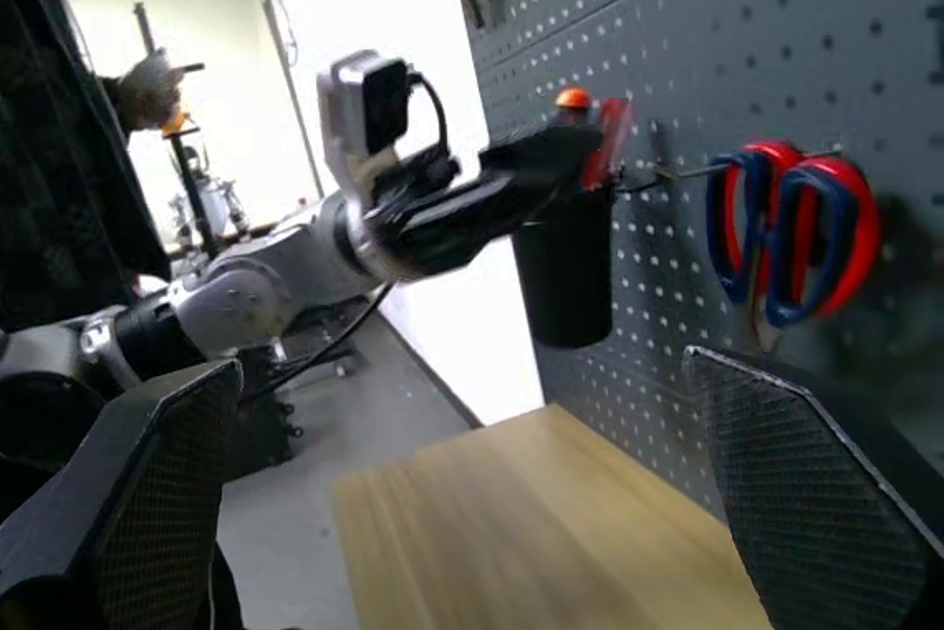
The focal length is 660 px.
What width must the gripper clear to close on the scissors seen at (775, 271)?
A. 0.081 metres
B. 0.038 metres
A. 0.081 metres
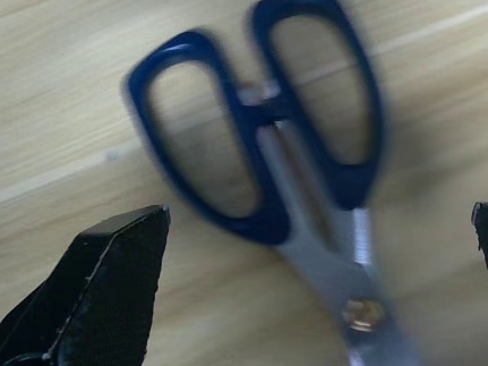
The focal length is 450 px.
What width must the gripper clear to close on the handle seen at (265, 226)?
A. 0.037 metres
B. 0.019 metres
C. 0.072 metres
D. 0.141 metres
A. 0.037 metres
